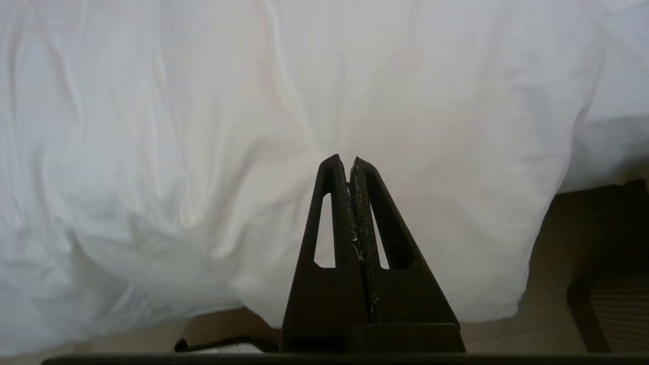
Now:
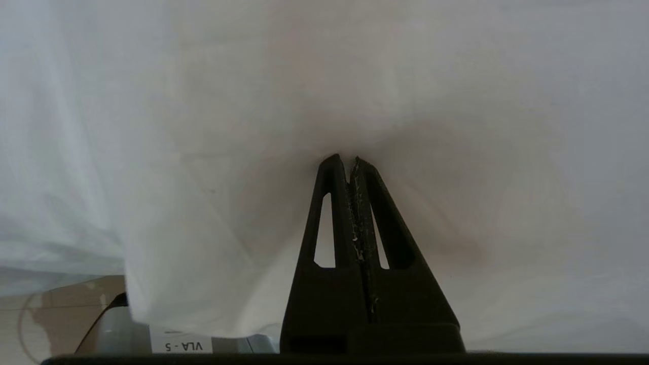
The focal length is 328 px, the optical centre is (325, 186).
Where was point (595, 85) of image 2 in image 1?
[376, 80]
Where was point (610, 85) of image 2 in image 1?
[382, 79]
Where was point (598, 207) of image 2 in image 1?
[407, 138]
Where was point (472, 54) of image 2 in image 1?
[325, 75]
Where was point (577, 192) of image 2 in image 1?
[393, 131]
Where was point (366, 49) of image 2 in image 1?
[283, 79]
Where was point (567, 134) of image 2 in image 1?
[375, 102]
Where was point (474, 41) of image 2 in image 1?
[325, 71]
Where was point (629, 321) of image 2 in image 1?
[472, 221]
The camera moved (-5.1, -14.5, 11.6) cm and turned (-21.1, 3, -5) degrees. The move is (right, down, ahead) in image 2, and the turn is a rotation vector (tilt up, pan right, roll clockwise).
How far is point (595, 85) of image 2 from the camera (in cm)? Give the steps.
In image 1: (376, 80)
Lens distortion: small
Without the rotation = (376, 80) rotated by (21.1, -3, 5) degrees = (385, -72)
Disparity in x = 385 - 595 = -210 px
Pixels from centre = 385 - 325 = 60 px
Depth = (focal length * move right - pixels from centre * move ahead) / disparity = (328 * (-5.1) - 60 * 11.6) / (-210) = (-1672.8 - 696) / (-210) = -2368.8 / (-210) = 11.3 cm
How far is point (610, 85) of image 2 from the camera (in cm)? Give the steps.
In image 1: (382, 79)
Lens distortion: small
Without the rotation = (382, 79) rotated by (21.1, -3, 5) degrees = (392, -73)
Disparity in x = 392 - 610 = -218 px
Pixels from centre = 392 - 325 = 67 px
Depth = (focal length * move right - pixels from centre * move ahead) / disparity = (328 * (-5.1) - 67 * 11.6) / (-218) = (-1672.8 - 777.2) / (-218) = -2450 / (-218) = 11.2 cm
